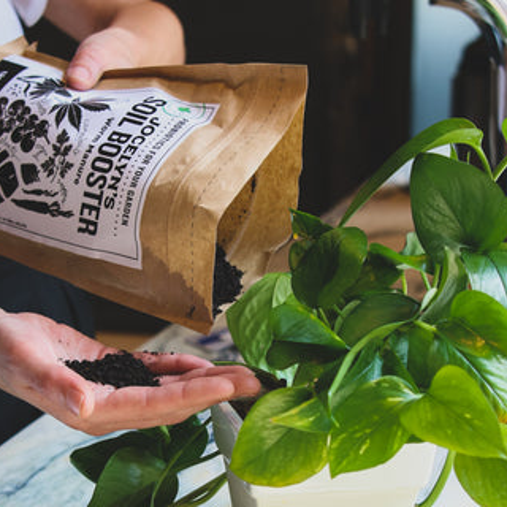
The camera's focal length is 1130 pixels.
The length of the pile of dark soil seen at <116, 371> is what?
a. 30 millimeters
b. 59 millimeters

b

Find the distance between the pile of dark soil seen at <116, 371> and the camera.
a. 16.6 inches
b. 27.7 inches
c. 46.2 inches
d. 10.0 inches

b

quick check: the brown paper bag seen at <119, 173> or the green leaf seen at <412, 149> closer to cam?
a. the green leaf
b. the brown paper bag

a

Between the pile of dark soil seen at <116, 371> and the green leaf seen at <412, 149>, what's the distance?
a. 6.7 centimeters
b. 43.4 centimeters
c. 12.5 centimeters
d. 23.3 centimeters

d

